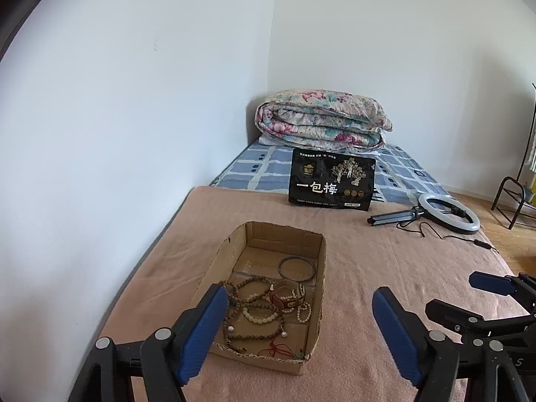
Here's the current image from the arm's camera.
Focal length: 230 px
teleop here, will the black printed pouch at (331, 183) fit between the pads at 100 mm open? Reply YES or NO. NO
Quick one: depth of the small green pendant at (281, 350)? 289 mm
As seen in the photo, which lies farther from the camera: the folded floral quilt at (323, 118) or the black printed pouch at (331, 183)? the folded floral quilt
